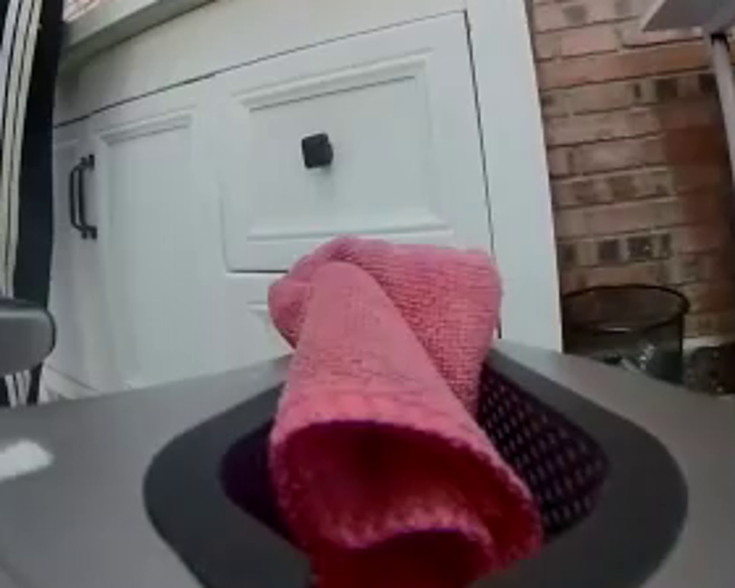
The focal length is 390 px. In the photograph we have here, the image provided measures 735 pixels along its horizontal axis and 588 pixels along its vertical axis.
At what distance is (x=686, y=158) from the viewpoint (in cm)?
58.4

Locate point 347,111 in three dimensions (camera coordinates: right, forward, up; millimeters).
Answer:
(-23, 350, 169)

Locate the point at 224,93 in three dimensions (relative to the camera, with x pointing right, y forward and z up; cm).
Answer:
(-17.0, 40.4, 21.4)

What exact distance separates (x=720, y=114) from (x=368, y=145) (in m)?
0.72

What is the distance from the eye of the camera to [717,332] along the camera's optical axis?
654 millimetres

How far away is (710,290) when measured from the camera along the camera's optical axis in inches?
25.15

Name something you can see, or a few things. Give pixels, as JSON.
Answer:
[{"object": "cloth", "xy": [381, 450]}]

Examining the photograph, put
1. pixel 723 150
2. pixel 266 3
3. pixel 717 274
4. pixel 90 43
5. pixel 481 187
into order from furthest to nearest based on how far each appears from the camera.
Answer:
1. pixel 717 274
2. pixel 723 150
3. pixel 90 43
4. pixel 266 3
5. pixel 481 187

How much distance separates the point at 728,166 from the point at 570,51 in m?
0.40

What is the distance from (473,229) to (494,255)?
0.03 meters

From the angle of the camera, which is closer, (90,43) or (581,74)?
(90,43)

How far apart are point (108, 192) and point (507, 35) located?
57.8cm

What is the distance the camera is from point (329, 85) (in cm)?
34.7

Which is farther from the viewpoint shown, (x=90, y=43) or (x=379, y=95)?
(x=90, y=43)

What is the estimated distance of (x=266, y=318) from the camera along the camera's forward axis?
450 millimetres

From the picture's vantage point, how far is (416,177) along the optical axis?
0.34 metres

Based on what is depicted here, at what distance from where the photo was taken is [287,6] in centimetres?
34.5

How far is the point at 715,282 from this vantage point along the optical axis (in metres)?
0.63
